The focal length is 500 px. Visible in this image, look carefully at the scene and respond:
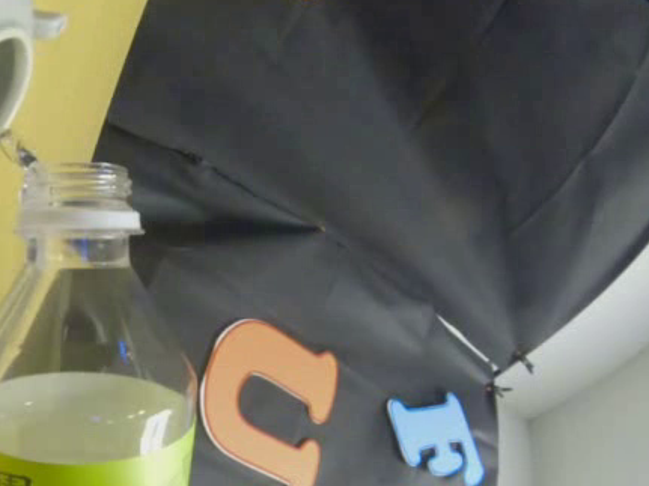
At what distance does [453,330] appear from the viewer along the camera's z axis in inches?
58.31

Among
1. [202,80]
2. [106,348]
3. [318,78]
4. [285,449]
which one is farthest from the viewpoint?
[318,78]

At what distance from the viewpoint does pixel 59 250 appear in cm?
9.4

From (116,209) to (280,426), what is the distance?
78.8cm

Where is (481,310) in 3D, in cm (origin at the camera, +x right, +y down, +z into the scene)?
(49.3, 19.8, 141.4)

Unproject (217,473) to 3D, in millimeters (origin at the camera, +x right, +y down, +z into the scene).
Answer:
(-137, 395, 650)

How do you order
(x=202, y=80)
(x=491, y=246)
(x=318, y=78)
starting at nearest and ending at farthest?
(x=202, y=80)
(x=318, y=78)
(x=491, y=246)

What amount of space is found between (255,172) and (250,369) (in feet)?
1.543

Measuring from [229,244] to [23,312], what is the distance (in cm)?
88.1

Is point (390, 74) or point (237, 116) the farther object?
point (390, 74)

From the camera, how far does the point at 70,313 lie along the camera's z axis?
0.091 m

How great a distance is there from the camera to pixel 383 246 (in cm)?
120.8

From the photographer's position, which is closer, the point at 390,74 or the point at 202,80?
the point at 202,80

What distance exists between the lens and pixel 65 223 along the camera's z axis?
94 mm

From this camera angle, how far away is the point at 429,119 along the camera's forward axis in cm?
123.7

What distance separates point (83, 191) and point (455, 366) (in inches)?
56.92

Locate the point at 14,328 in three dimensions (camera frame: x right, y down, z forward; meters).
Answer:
(-0.066, 0.020, 0.086)

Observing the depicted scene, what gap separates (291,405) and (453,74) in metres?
1.032

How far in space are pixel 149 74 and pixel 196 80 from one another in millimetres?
92

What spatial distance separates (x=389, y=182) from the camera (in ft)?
3.657

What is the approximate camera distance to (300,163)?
1.026 metres

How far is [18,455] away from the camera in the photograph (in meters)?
0.072

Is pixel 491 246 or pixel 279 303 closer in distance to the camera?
pixel 279 303
